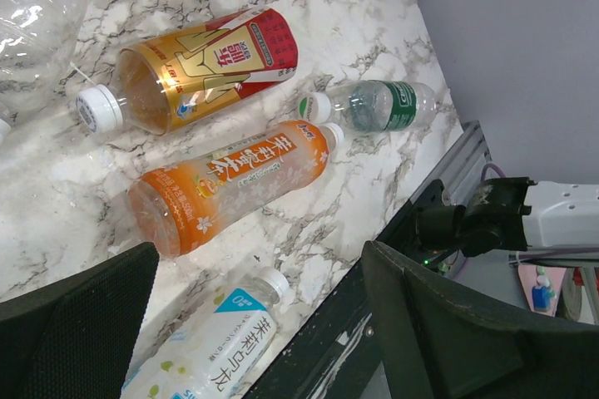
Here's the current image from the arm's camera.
remaining gripper advance to the orange bottle at <193, 195>? Answer in a sentence. -> Along the gripper's pointing direction, the orange bottle at <193, 195> lies ahead of the fingertips by 0.079 meters.
What's the left-right separation from the fingertips to the orange bottle at <193, 195>? Answer in a sentence. -> The left-right offset of the orange bottle at <193, 195> with respect to the end effector is 0.048 meters to the left.
